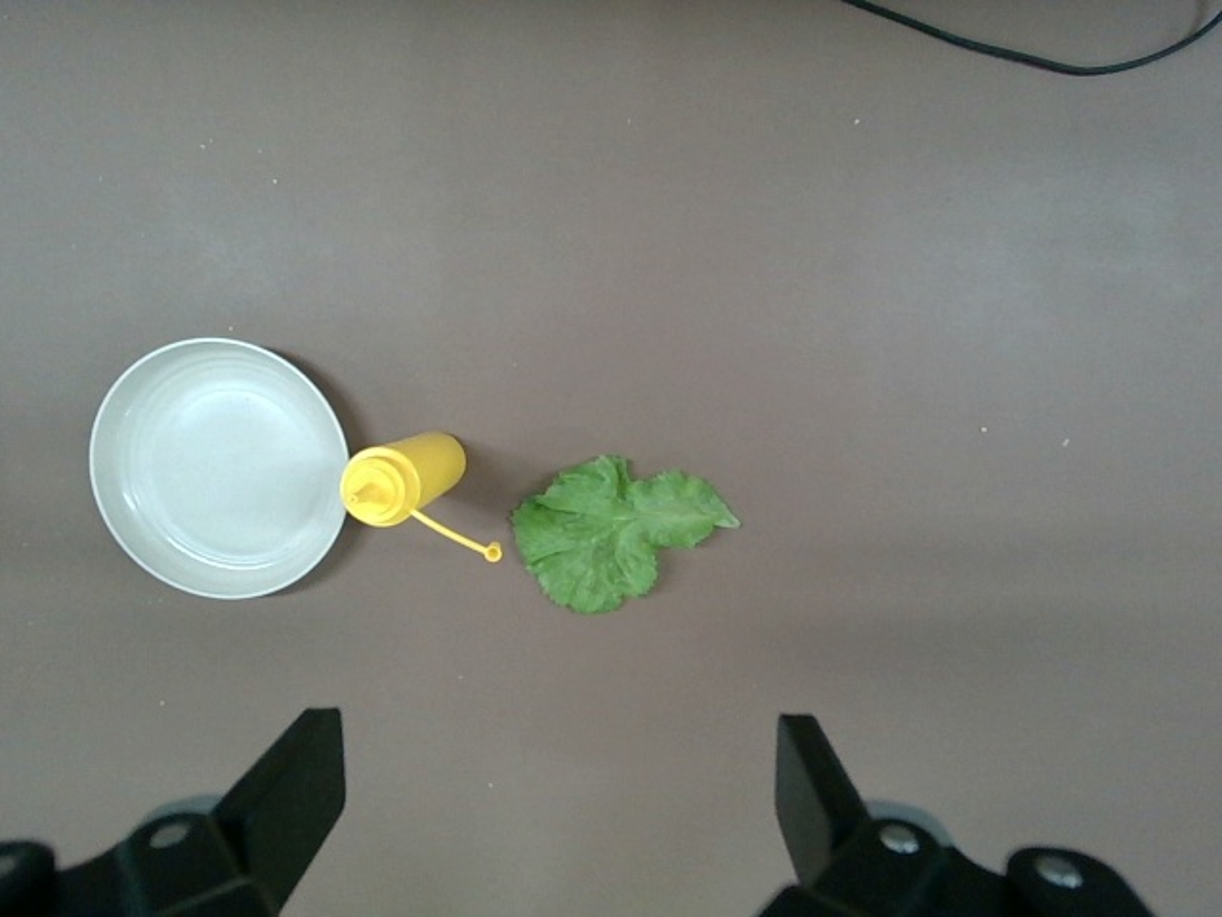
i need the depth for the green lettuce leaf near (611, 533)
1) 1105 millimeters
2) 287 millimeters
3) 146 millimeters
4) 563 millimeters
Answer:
4
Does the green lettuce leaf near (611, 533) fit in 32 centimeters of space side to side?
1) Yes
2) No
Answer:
1
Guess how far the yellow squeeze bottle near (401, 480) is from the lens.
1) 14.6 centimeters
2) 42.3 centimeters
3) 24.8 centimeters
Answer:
2
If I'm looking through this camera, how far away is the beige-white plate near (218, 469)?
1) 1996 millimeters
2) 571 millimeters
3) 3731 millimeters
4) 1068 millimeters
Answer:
2
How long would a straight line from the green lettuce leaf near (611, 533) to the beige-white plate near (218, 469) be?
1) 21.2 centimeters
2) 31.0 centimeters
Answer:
2
